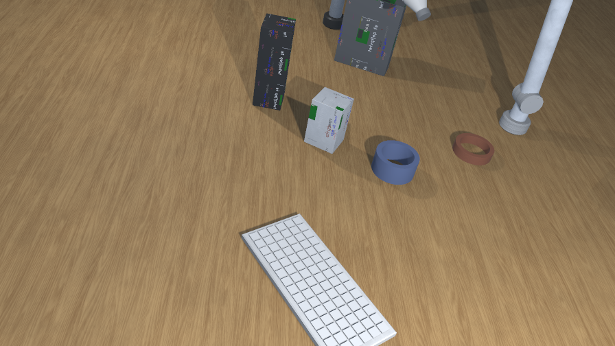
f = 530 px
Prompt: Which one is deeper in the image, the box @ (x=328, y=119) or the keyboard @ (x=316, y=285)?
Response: The box.

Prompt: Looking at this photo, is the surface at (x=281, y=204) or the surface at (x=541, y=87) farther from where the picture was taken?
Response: The surface at (x=541, y=87).

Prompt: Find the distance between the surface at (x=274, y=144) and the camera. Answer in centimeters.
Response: 121.7 cm.

